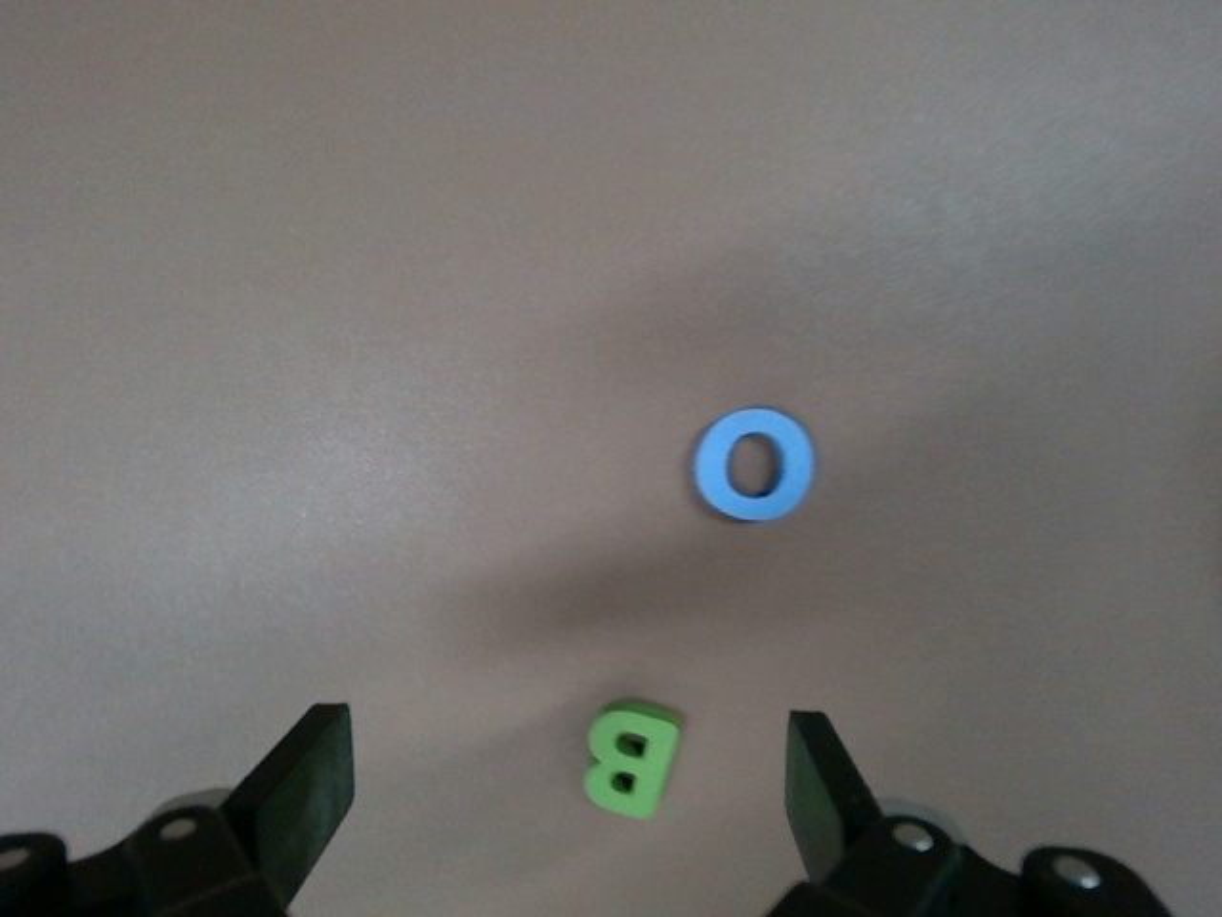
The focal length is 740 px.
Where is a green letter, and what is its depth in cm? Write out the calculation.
Position in the image: (634, 734)
Opposite edges: (610, 808), (645, 703)
Size in the image = √((645 − 610)² + (808 − 703)²) = 111 px
Real size ≈ 3.3 cm
Depth = focal length × real size / size in the image = 740 × 3.3 / 111 = 22.0 cm
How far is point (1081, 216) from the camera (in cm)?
21.5
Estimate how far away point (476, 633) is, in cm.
22.3
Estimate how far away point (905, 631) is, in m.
0.22
